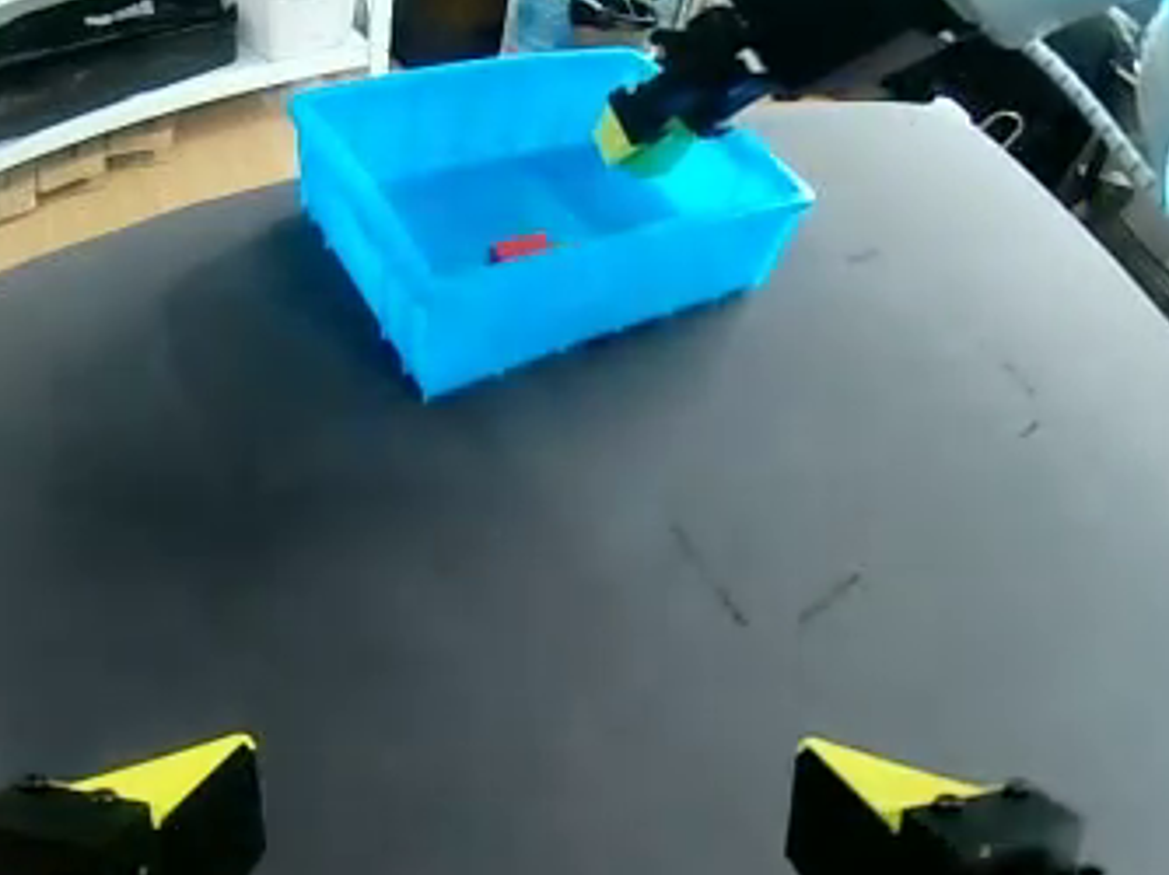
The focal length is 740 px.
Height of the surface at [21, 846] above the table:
0.178 meters
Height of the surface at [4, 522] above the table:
0.000 meters
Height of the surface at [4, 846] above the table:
0.177 meters
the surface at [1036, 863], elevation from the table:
0.193 meters
